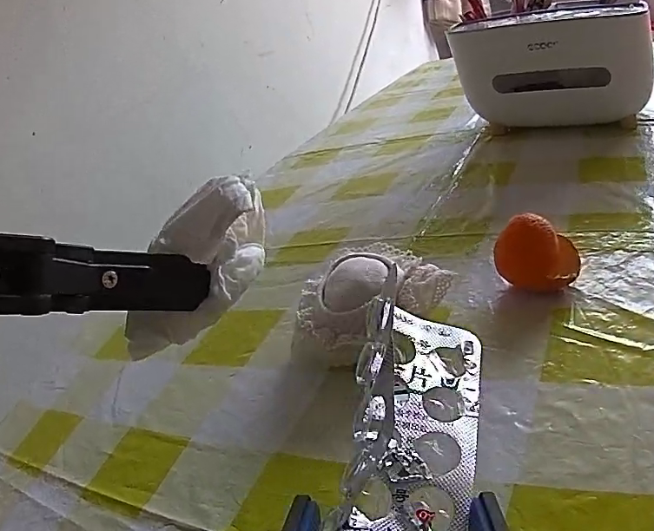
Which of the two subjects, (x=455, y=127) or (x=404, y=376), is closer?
(x=404, y=376)

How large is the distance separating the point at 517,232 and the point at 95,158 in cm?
62.2

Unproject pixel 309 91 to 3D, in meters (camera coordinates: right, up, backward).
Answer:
(-0.044, 0.376, -1.111)

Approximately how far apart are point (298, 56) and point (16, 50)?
24.16 inches

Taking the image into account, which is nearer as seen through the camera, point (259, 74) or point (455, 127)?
point (455, 127)

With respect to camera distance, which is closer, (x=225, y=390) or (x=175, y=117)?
(x=225, y=390)

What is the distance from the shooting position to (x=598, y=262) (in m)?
0.282

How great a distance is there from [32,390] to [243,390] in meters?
0.239

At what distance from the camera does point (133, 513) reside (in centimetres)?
23.5

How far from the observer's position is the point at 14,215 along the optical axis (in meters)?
0.597

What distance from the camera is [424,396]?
127 millimetres

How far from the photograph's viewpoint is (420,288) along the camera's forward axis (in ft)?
0.838

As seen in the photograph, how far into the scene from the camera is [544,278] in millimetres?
261

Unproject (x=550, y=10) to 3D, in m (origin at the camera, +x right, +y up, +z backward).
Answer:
(0.219, 0.280, -0.484)

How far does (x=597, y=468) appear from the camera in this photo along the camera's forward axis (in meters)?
0.169

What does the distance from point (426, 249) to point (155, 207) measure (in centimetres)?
54.4

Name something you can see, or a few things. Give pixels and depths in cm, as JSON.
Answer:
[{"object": "empty foil blister pack", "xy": [412, 469], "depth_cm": 11.7}]

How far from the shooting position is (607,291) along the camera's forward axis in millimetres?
256
